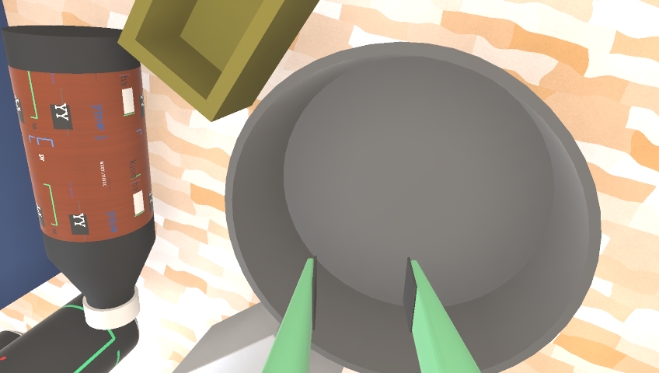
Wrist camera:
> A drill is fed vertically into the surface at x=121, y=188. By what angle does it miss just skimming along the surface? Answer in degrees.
20°
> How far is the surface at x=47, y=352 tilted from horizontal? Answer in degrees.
90°
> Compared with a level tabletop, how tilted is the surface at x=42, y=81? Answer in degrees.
14°
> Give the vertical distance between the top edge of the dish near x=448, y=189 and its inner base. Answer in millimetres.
45 mm
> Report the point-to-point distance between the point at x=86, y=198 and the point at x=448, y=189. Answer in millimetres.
171 mm
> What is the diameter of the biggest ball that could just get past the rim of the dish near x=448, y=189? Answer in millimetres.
136 mm
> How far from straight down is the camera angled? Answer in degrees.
28°
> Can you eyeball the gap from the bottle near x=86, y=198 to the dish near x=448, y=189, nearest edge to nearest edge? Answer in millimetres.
62 mm
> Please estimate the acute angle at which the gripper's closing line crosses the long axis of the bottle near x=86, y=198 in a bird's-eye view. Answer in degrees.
86°
